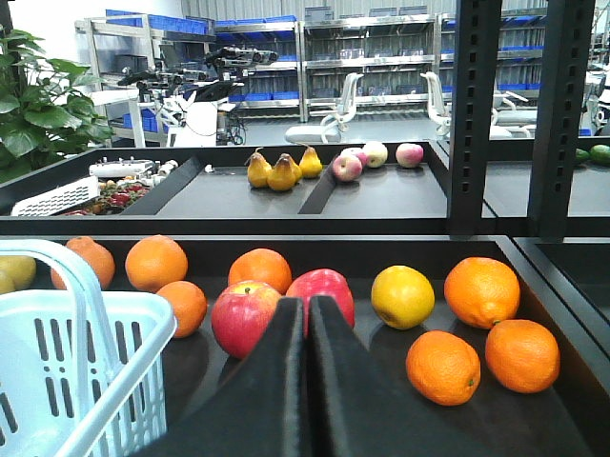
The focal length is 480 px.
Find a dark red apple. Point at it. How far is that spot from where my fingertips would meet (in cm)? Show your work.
Where the fingertips would meet: at (304, 332), depth ~ 12.0 cm
Dark red apple: at (244, 308), depth ~ 55.5 cm
Forward = object depth - fingertip depth = 55.5 - 12.0 = 43.5 cm
Right of the fingertips ~ -7.0 cm
Down from the fingertips ~ 8.1 cm
Distance = sqrt(forward**2 + right**2 + down**2) = sqrt(43.5**2 + (-7.0)**2 + 8.1**2) = 44.8 cm
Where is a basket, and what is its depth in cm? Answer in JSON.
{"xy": [88, 400], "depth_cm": 31.8}
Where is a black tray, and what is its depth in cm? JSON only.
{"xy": [562, 421], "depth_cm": 46.7}
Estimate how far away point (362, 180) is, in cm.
130.9
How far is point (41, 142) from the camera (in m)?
2.11
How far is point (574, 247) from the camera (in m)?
0.70
